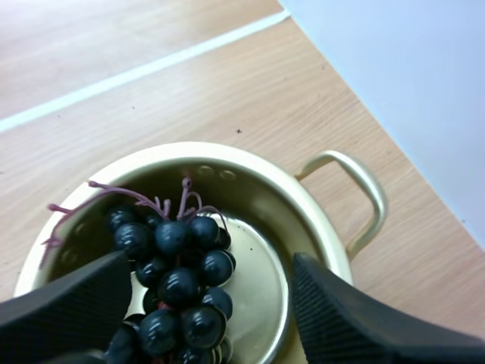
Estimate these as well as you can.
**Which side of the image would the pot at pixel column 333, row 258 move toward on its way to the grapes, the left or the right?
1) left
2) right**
1

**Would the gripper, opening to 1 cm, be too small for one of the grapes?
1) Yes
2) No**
1

